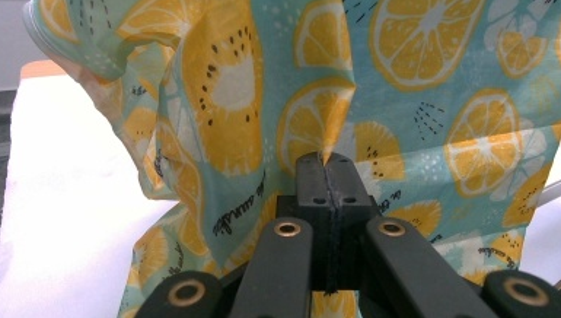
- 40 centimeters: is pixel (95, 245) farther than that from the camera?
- no
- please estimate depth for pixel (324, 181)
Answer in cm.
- 9.1 centimeters
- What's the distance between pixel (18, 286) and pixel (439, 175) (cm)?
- 28.4 centimeters
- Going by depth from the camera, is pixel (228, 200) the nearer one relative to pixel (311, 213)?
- no
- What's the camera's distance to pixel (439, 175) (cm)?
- 15.8 centimeters
